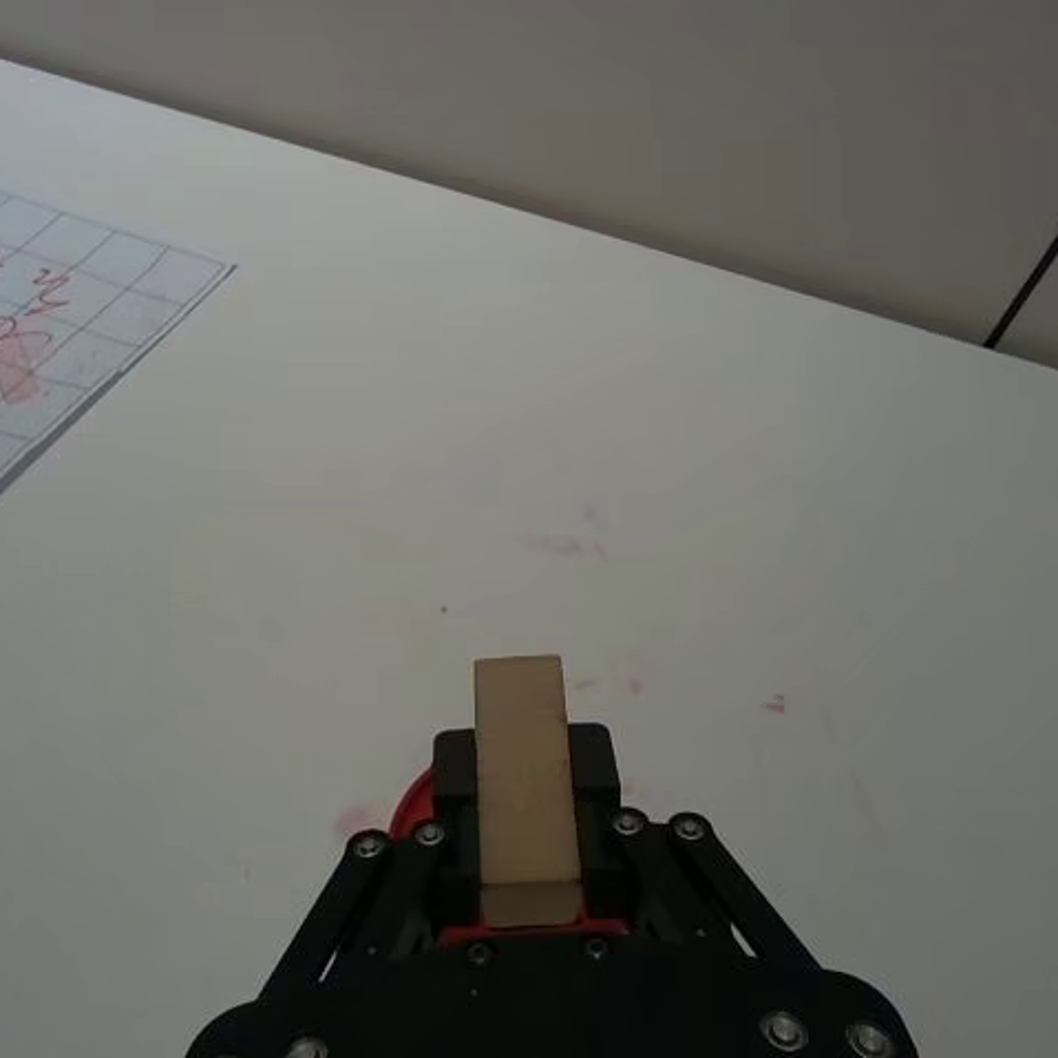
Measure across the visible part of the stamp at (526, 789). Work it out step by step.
Actual span ≈ 1.6 cm
Endpoints: (478, 792), (571, 788)
Span in pixels = √((571 − 478)² + (792 − 788)²) = 93 px
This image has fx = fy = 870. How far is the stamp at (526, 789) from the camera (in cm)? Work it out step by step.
Distance from the camera = focal length × actual span / span in pixels = 870 × 1.6 / 93 = 15.0 cm
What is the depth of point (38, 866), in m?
0.210
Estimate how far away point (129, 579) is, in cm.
26.1
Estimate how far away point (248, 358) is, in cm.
32.2
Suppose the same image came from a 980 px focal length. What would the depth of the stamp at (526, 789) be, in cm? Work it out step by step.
Distance from the camera = focal length × actual span / span in pixels = 980 × 1.6 / 93 = 16.9 cm
